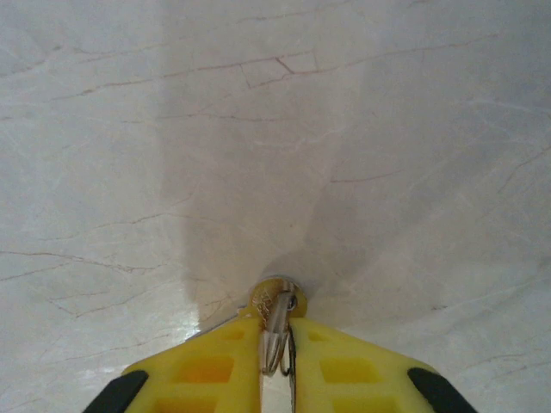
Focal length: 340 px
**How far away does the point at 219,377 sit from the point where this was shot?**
It's about 0.072 m away.

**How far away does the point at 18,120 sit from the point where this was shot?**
It's about 0.084 m away.

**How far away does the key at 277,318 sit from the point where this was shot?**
It's about 0.090 m away.

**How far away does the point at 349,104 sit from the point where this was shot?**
It's about 0.084 m away.

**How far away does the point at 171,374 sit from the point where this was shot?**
It's about 0.064 m away.

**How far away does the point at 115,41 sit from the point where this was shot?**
It's about 0.080 m away.

